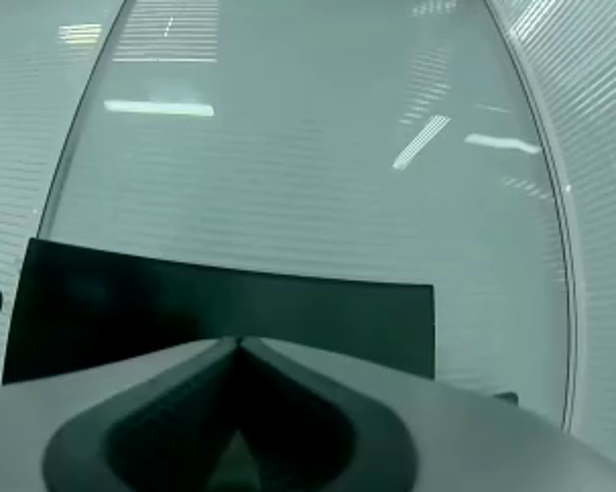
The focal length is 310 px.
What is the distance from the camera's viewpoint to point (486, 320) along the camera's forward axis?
2.167 feet

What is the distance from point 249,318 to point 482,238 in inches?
22.18

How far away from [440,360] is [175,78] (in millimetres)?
868

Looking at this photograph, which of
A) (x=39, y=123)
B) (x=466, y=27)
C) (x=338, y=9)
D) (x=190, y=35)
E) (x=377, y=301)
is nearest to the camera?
(x=377, y=301)

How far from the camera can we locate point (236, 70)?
657mm

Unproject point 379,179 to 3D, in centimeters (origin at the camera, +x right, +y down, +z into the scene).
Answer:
(15.7, -14.0, 66.8)

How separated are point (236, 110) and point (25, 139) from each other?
0.552 metres

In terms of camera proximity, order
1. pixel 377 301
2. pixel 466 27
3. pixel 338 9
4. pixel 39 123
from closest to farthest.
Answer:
pixel 377 301, pixel 39 123, pixel 338 9, pixel 466 27

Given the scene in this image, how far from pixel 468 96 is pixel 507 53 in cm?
31.8

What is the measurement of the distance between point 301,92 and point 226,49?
0.237 m

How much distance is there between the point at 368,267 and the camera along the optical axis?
63.2cm

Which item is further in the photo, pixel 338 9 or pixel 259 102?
pixel 338 9

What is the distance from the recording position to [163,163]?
23.16 inches

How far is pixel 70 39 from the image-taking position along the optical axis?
584mm

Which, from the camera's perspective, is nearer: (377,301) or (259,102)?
(377,301)

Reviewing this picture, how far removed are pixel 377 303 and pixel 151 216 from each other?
450 mm

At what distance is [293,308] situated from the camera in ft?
1.418

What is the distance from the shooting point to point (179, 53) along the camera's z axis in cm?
63.9

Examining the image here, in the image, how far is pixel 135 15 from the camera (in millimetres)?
638

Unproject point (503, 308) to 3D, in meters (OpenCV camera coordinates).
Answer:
(0.436, 0.148, 0.673)

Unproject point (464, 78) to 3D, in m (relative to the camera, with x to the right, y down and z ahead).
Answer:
(0.467, -0.449, 0.778)

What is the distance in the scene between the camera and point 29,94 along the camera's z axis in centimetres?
53.9

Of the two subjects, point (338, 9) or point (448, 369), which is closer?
point (448, 369)
